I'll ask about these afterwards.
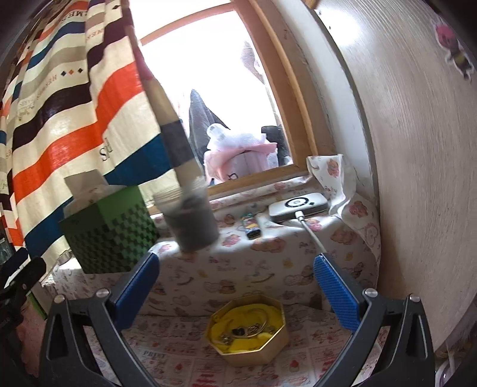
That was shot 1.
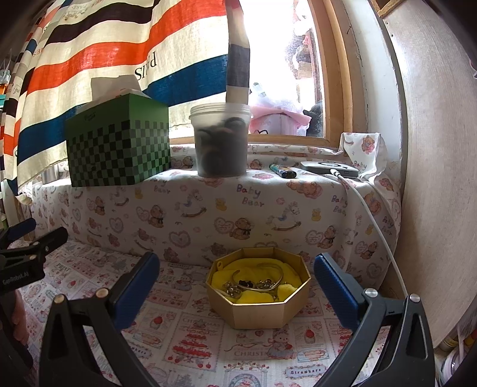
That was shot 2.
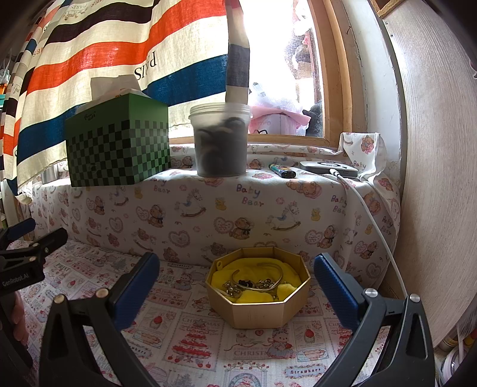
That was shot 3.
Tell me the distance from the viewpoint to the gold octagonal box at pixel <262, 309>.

About 15 centimetres.

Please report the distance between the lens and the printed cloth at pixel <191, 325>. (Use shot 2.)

About 17 centimetres.

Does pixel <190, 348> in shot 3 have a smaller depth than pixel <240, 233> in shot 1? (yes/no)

Yes.

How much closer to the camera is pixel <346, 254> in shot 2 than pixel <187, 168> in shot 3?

10 centimetres.

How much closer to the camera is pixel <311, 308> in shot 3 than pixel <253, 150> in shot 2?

14 centimetres.

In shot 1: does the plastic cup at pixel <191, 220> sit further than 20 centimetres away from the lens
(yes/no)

Yes.

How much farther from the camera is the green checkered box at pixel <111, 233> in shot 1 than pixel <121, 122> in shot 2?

4 centimetres.

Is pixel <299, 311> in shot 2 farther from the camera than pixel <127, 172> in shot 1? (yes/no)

No.

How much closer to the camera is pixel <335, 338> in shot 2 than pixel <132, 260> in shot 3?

14 centimetres.

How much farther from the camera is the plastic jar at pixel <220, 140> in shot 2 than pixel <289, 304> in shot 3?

8 centimetres.

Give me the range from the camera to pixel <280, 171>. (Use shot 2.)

About 26 centimetres.

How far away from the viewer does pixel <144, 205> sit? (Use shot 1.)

About 36 centimetres.

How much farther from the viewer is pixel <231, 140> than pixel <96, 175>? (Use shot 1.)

About 14 centimetres.

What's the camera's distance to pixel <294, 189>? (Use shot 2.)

About 23 centimetres.

